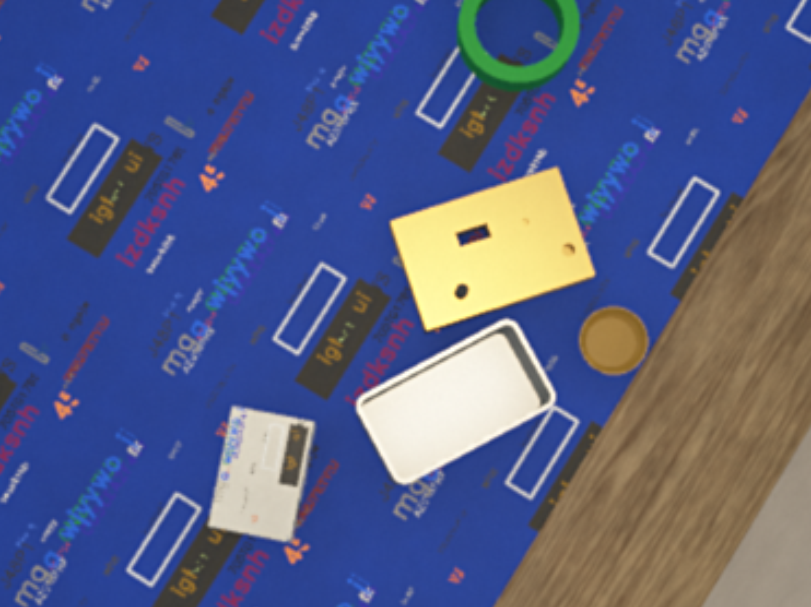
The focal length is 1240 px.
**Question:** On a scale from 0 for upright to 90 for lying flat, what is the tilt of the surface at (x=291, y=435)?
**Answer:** 90°.

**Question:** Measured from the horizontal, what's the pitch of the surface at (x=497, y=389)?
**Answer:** 0°.

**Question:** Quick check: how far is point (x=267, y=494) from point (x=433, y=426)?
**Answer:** 0.162 m.

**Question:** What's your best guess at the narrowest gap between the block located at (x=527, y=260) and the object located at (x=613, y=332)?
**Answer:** 0.028 m.

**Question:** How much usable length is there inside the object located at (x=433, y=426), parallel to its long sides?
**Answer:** 0.140 m.

